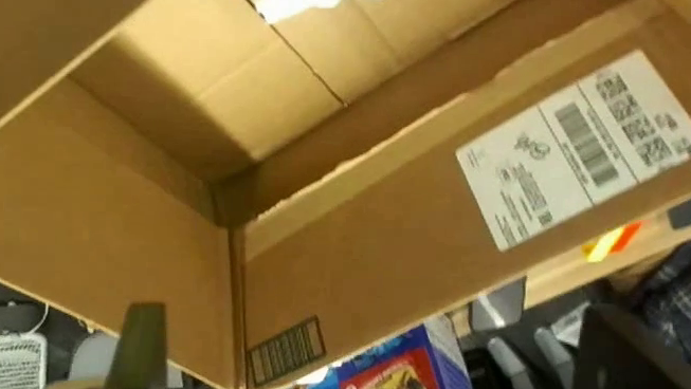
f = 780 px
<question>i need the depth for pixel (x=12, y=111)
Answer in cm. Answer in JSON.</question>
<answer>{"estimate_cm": 38.4}</answer>
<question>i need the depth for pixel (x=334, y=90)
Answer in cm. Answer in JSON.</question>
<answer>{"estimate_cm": 77.0}</answer>
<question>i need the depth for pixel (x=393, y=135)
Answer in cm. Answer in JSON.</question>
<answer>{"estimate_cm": 71.9}</answer>
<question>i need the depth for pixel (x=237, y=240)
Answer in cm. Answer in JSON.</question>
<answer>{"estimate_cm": 76.5}</answer>
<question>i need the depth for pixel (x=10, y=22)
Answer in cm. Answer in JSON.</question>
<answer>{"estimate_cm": 44.2}</answer>
